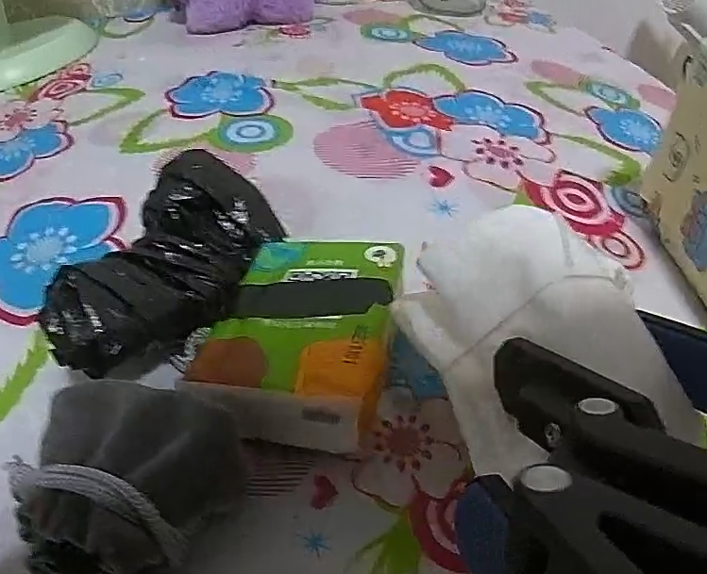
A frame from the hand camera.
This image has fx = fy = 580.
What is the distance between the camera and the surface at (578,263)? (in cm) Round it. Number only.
15

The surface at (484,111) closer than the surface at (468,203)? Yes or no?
No

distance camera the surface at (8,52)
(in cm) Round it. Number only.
42

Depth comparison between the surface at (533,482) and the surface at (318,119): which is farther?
surface at (318,119)

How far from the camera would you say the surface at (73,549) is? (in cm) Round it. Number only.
11

